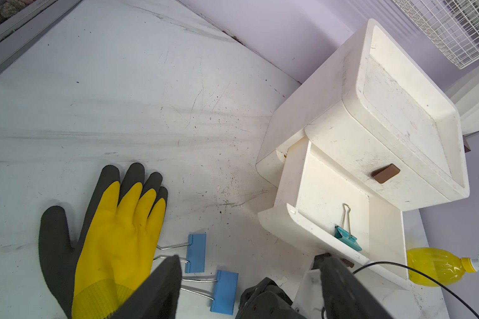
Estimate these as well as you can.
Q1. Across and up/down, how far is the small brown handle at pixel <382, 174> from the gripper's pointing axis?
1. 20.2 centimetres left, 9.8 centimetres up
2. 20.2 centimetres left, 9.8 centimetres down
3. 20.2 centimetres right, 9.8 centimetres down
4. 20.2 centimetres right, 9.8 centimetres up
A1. 3. 20.2 centimetres right, 9.8 centimetres down

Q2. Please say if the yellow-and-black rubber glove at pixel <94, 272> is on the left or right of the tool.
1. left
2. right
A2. 1. left

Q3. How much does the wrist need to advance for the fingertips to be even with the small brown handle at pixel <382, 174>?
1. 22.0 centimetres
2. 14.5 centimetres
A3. 1. 22.0 centimetres

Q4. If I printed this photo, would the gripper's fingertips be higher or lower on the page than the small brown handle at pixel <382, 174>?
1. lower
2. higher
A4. 1. lower

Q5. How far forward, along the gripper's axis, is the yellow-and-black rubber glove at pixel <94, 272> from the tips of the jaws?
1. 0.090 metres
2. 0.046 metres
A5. 1. 0.090 metres

